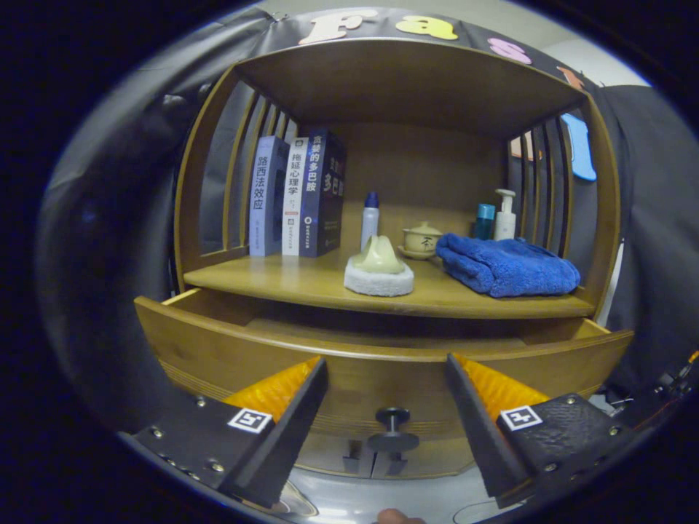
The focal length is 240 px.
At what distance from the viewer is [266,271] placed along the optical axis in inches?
12.39

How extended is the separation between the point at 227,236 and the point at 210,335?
242mm

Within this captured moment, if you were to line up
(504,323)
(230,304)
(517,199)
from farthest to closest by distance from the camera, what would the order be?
1. (517,199)
2. (504,323)
3. (230,304)

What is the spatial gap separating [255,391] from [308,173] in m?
0.403

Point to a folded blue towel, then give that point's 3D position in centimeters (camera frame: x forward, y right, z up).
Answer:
[505, 266], at (22.1, 16.9, -0.3)

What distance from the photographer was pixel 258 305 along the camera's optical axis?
1.334 feet

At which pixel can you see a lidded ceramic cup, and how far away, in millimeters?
(421,239), 437 millimeters

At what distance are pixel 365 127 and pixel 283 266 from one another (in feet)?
1.514

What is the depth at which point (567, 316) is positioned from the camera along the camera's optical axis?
7.62 inches

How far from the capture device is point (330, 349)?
0.148 metres

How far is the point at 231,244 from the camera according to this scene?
37.4 centimetres

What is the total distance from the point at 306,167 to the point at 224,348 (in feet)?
1.202

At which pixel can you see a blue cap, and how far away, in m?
[371,201], 0.467 m

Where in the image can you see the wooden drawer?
[224,349]

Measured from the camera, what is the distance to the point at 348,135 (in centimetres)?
53.8

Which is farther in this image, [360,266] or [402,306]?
[360,266]

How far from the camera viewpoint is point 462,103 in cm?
34.0

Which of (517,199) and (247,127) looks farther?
(517,199)

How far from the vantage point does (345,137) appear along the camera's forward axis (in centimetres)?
54.1

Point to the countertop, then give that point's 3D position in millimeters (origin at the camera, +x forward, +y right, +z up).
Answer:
[297, 280], at (281, -63, -25)

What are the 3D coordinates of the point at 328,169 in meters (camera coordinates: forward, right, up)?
(0.432, -0.046, 0.204)

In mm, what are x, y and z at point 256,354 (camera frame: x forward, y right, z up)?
(157, -73, -77)

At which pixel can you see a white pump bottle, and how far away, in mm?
[505,215], 418 mm
